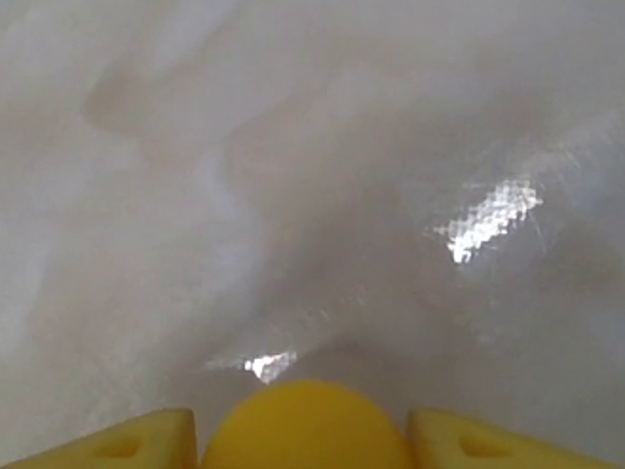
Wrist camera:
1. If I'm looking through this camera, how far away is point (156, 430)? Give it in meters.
0.085m.
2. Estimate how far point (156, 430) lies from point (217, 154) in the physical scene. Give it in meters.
0.049m.
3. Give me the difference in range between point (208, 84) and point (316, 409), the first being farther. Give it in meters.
0.029m.
